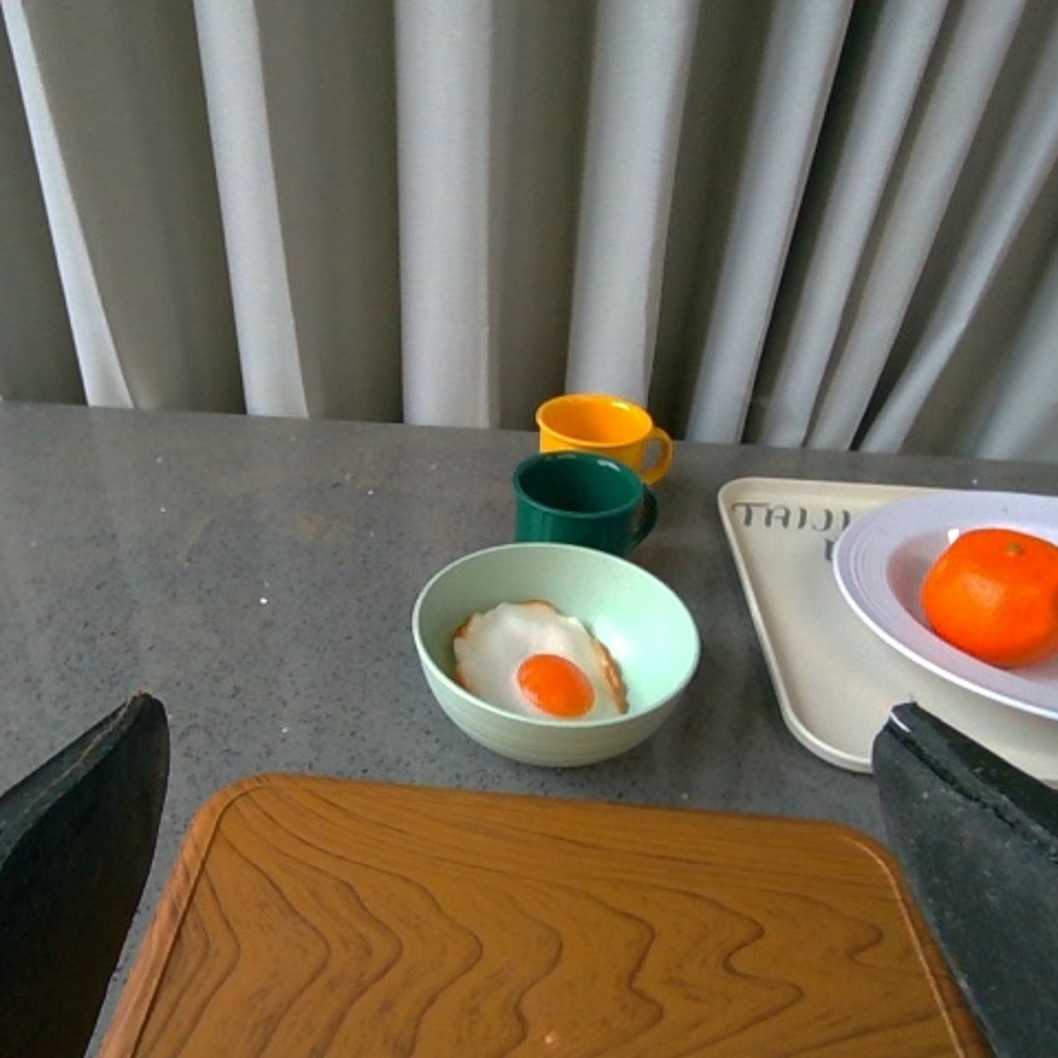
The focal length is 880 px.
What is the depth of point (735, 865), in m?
0.342
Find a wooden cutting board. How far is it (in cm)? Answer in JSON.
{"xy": [340, 915], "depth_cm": 32.0}
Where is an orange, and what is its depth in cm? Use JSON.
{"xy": [1006, 596], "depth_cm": 42.4}
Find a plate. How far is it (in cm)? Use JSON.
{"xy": [884, 552], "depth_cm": 50.1}
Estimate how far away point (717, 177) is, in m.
0.598
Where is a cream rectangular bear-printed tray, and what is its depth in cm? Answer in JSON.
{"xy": [840, 677], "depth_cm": 45.1}
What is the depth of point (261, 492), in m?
0.610
